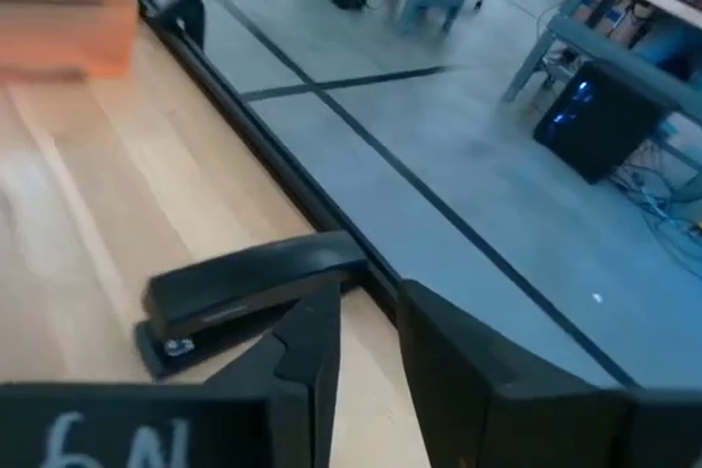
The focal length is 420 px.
Checking: how far is the black stapler seen at <213, 300> from my camera right now in centimeters? -> 22.0 cm
Work out how far left or right the black stapler seen at <213, 300> is from the claw. I need it in centimeters. -> left 6.8 cm
